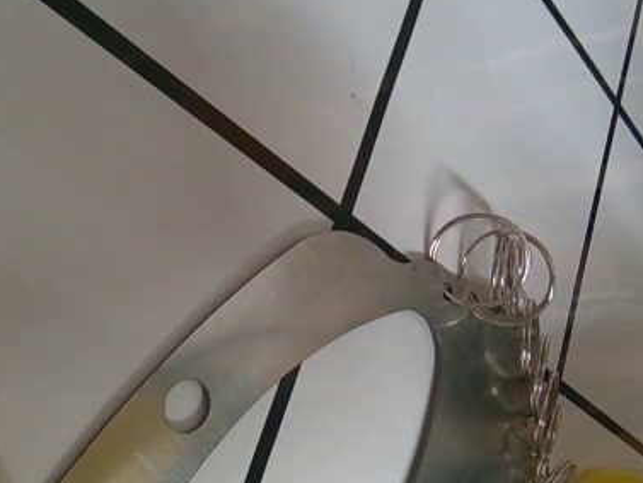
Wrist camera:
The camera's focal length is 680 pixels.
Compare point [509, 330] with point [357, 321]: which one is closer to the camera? Point [357, 321] is the nearer one.
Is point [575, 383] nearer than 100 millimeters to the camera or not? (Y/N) N.
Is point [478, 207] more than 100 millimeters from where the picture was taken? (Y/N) Y.
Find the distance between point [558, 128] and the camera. Roughly 208 millimeters from the viewpoint.
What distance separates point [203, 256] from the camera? I'd say 117 millimeters.
